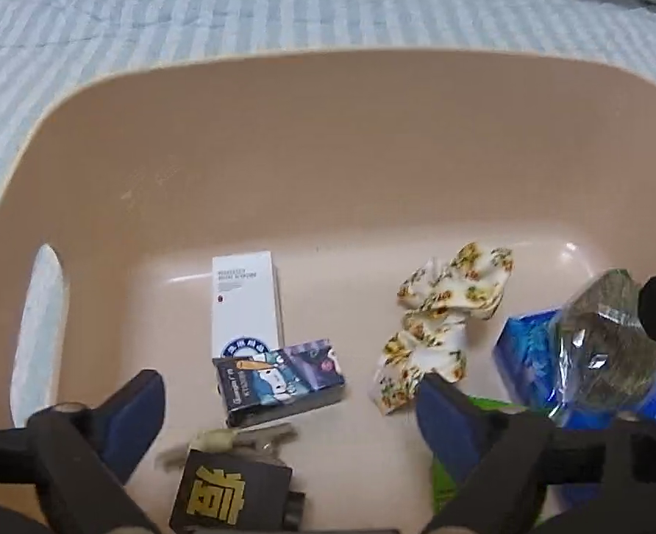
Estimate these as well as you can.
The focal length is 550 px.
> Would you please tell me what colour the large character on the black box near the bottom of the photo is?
Gold or yellow
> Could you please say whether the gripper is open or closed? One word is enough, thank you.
Open
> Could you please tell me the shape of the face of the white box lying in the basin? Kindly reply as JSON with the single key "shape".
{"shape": "rectangle"}
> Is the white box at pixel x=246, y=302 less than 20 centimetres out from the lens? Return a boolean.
False
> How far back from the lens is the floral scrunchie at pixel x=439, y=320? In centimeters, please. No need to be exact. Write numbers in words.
Twenty-four centimetres
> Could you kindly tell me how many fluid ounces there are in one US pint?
There are 16 US fluid ounces in one US liquid pint.
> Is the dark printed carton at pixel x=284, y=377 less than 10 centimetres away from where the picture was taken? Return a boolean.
False
